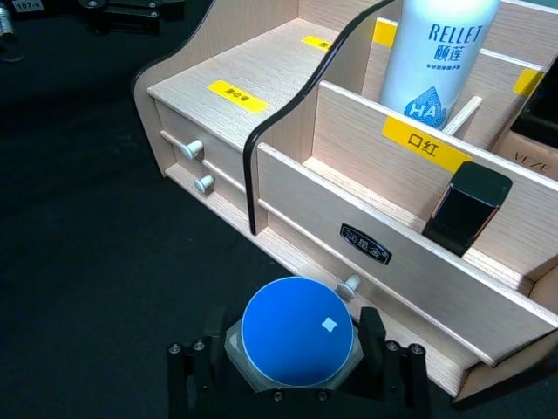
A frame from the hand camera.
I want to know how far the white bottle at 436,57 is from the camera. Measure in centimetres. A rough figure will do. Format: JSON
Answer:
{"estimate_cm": 17}
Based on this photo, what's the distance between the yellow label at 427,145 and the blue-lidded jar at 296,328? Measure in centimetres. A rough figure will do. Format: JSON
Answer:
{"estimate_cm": 12}
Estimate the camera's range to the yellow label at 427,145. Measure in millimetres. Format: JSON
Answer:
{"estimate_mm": 185}
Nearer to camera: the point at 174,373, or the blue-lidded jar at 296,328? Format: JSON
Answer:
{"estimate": "point at 174,373"}
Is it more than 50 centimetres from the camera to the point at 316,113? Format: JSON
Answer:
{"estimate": false}
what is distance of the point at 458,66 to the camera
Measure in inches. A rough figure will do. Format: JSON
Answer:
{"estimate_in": 7}
